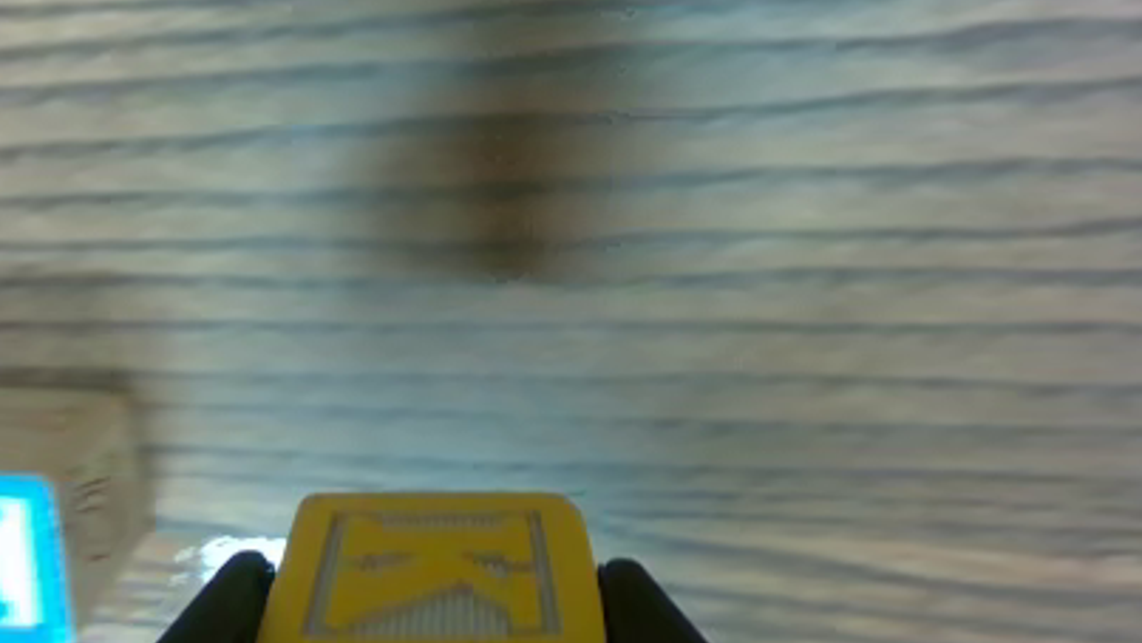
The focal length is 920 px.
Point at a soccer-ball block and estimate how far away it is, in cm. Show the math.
Position in the image: (432, 630)
Edges: (259, 637), (605, 637)
Span in the image = 605 - 259 = 346 px
Actual span: about 3.0 cm
Depth = focal length * actual span / span in the image = 920 * 3.0 / 346 = 8.0 cm
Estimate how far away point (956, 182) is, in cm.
13.9
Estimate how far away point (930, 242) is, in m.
0.14
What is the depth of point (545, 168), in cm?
14.3
